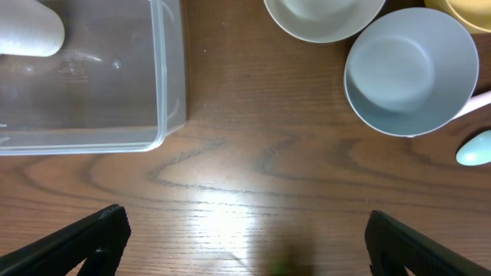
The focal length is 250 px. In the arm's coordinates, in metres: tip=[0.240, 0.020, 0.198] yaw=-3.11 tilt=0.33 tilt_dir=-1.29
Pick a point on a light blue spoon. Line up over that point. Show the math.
Light blue spoon: at (474, 152)
Where the gripper would land: (258, 146)
Error right in the picture ≈ 0.238 m
Error up in the picture ≈ -0.001 m
Picture right, in the arm's axes = (cos(yaw), sin(yaw)) = (cos(-3.11), sin(-3.11)) = (-1.000, -0.032)
Picture up, in the arm's axes = (-sin(yaw), cos(yaw)) = (0.032, -1.000)
Move = error right × picture right + error up × picture up = 0.238 × (-1.000, -0.032) + (-0.001) × (0.032, -1.000) = (-0.238, -0.007) m
Goal = tip + move = (0.240, 0.020) + (-0.238, -0.007) = (0.002, 0.013) m
Length of the move = √((-0.238)² + (-0.007)²) = 0.238 m
Lined up already (within 0.02 m)? 0.238 ≥ 0.02, so no
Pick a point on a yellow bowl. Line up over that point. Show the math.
Yellow bowl: at (478, 18)
Where the gripper would land: (258, 146)
Error right in the picture ≈ 0.228 m
Error up in the picture ≈ 0.141 m
Picture right, in the arm's axes = (cos(yaw), sin(yaw)) = (cos(-3.11), sin(-3.11)) = (-1.000, -0.032)
Picture up, in the arm's axes = (-sin(yaw), cos(yaw)) = (0.032, -1.000)
Move = error right × picture right + error up × picture up = 0.228 × (-1.000, -0.032) + 0.141 × (0.032, -1.000) = (-0.223, -0.148) m
Goal = tip + move = (0.240, 0.020) + (-0.223, -0.148) = (0.017, -0.128) m
Length of the move = √((-0.223)² + (-0.148)²) = 0.268 m
Lined up already (within 0.02 m)? 0.268 ≥ 0.02, so no
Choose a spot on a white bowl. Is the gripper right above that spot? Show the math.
White bowl: at (321, 21)
Where the gripper would land: (258, 146)
Error right in the picture ≈ 0.068 m
Error up in the picture ≈ 0.142 m
Picture right, in the arm's axes = (cos(yaw), sin(yaw)) = (cos(-3.11), sin(-3.11)) = (-1.000, -0.032)
Picture up, in the arm's axes = (-sin(yaw), cos(yaw)) = (0.032, -1.000)
Move = error right × picture right + error up × picture up = 0.068 × (-1.000, -0.032) + 0.142 × (0.032, -1.000) = (-0.063, -0.144) m
Goal = tip + move = (0.240, 0.020) + (-0.063, -0.144) = (0.177, -0.124) m
Length of the move = √((-0.063)² + (-0.144)²) = 0.157 m
Lined up (within 0.02 m)? 0.157 ≥ 0.02, so no
